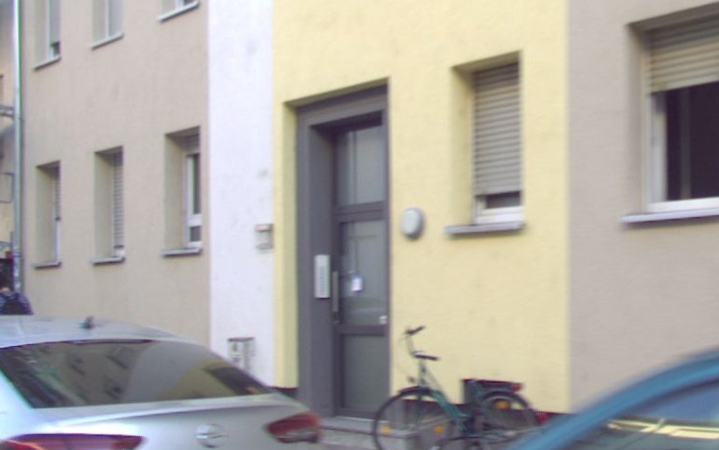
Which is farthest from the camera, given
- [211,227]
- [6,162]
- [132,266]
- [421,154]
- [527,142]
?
[6,162]

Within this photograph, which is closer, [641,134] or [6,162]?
[641,134]

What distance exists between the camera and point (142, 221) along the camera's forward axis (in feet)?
39.0

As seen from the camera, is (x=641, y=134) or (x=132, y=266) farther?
(x=132, y=266)

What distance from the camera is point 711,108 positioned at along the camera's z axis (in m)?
8.20

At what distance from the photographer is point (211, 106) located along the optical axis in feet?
35.6

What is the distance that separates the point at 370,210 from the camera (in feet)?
30.6

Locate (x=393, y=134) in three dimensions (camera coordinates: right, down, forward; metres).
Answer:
(0.33, -0.79, 8.47)

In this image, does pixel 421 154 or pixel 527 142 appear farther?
pixel 421 154

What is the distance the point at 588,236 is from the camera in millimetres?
6812

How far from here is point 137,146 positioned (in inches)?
474

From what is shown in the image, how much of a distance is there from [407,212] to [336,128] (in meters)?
1.85

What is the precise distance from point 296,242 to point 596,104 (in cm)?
397

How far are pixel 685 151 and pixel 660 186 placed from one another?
72 centimetres

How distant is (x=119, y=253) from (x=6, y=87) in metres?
4.35

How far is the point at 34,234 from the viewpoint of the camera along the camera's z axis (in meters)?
14.3

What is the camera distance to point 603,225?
6.71 metres

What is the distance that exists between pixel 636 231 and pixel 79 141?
900cm

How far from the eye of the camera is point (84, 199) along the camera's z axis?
13118 millimetres

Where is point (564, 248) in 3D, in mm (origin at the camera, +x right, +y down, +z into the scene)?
(1585, 170, 6975)

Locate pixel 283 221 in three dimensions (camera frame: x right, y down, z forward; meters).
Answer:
(-0.74, -0.03, 9.68)

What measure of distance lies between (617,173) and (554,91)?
89 centimetres

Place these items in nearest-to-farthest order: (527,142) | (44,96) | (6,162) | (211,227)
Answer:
(527,142)
(211,227)
(44,96)
(6,162)
